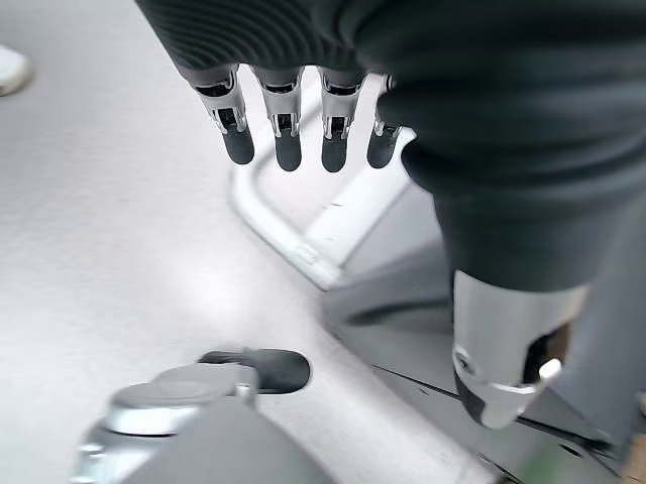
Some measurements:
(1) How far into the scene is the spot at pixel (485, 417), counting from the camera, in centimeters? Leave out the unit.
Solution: 14.6
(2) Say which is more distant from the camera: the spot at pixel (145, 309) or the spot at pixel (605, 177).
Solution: spot at pixel (145, 309)
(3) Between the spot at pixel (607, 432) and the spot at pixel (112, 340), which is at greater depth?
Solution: spot at pixel (112, 340)
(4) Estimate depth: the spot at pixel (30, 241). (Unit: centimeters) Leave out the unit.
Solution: 53.5
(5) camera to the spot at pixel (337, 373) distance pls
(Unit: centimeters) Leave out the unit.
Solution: 60.0
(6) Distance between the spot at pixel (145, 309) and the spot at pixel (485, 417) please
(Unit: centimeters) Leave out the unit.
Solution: 56.4
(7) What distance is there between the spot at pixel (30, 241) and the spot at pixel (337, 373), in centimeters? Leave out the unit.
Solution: 58.0
